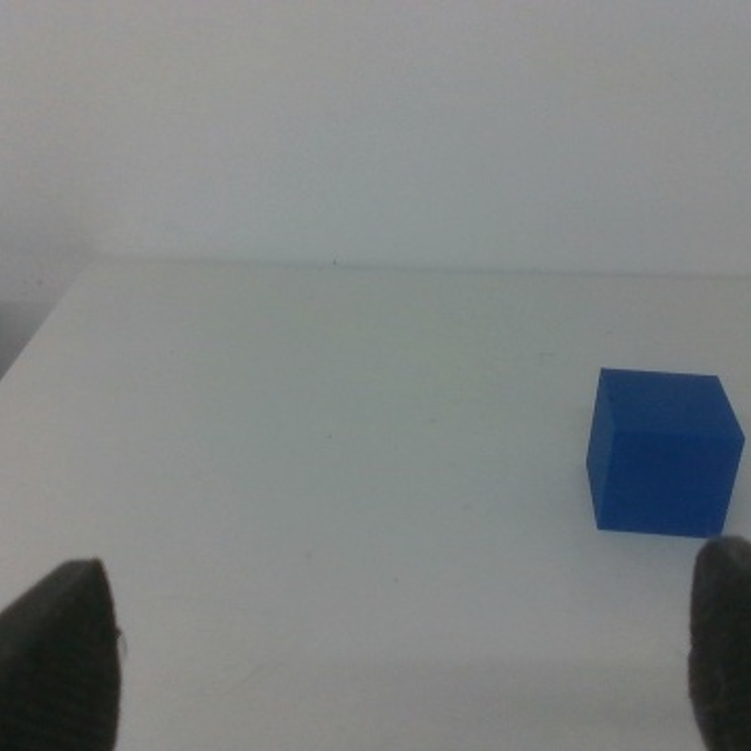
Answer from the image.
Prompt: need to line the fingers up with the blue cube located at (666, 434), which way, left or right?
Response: The answer is right.

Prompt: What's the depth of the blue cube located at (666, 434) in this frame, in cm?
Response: I'd estimate 36.3 centimeters.

